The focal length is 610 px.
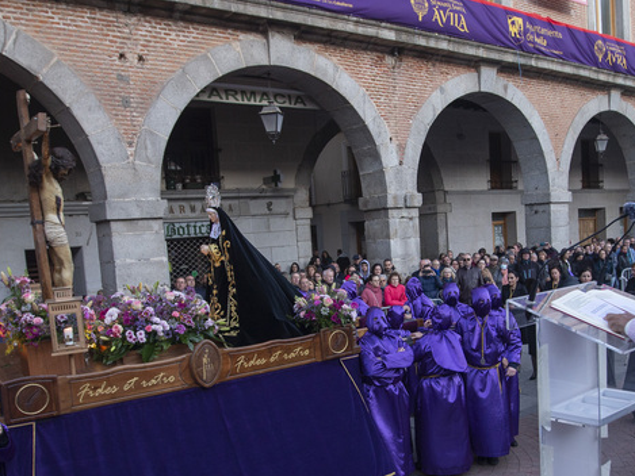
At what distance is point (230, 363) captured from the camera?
426 cm

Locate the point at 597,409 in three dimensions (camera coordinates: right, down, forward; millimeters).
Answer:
(1340, 820, 2773)

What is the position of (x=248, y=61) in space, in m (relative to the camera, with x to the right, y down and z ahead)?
(-1.14, -2.95, 10.90)

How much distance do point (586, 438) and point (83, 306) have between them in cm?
320

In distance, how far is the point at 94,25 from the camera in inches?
383

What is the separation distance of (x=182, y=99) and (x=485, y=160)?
11.3m

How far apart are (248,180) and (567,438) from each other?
1250 centimetres

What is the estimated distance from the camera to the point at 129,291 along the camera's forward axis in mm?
4578

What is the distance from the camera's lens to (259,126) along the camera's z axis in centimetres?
1506

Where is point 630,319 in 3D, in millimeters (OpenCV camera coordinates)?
(1292, 340, 2420)

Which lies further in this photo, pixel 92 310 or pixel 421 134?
pixel 421 134

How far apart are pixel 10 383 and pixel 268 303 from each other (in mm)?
1941

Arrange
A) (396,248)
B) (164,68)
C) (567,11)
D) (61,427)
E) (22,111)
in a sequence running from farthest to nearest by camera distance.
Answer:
(567,11) → (396,248) → (164,68) → (22,111) → (61,427)

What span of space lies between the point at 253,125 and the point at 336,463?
37.6 ft

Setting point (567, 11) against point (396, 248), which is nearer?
point (396, 248)

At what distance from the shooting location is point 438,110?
1347 cm

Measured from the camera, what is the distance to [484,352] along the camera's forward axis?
18.9 feet

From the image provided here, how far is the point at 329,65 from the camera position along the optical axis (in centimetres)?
1182

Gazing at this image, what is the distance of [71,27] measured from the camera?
955 centimetres

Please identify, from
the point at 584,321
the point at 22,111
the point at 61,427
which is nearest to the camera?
the point at 584,321

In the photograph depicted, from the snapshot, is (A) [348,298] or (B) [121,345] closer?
(B) [121,345]

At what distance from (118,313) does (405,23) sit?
10.3 m

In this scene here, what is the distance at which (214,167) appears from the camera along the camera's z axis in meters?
14.5
